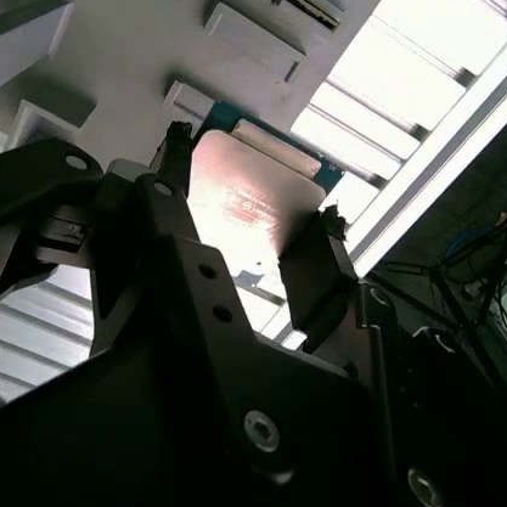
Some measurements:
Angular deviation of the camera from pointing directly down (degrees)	37
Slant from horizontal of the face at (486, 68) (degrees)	0
